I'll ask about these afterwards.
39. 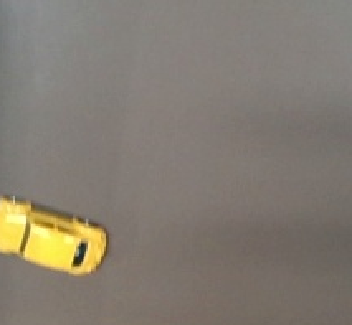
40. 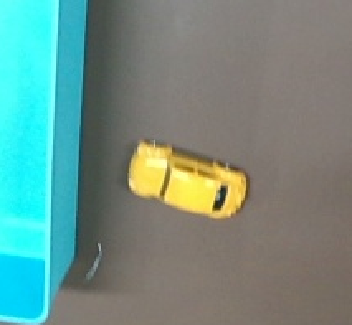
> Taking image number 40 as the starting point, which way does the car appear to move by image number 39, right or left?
left
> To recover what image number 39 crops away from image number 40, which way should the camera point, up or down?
down
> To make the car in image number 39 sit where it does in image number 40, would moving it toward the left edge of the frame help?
no
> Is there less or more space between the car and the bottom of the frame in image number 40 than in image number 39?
more
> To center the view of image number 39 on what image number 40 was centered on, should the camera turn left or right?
left
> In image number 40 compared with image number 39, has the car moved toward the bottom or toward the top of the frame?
toward the top
